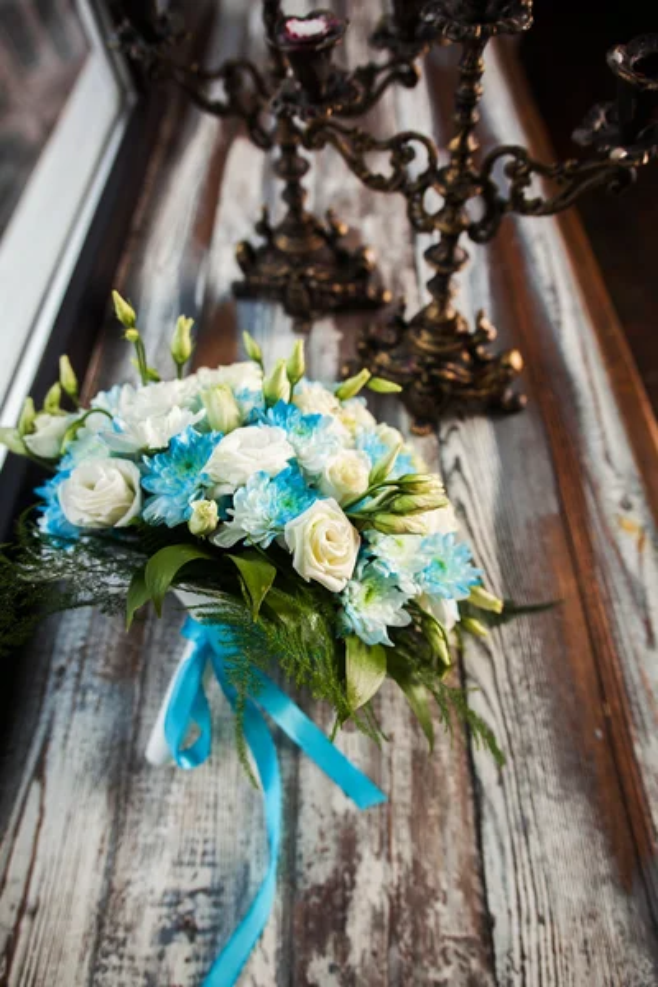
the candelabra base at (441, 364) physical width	4.3 inches.
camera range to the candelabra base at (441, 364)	30.6 inches.
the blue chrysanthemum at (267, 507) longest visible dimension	2.3 inches.
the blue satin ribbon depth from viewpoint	22.9 inches.
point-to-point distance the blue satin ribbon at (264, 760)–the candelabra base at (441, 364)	14.7 inches.
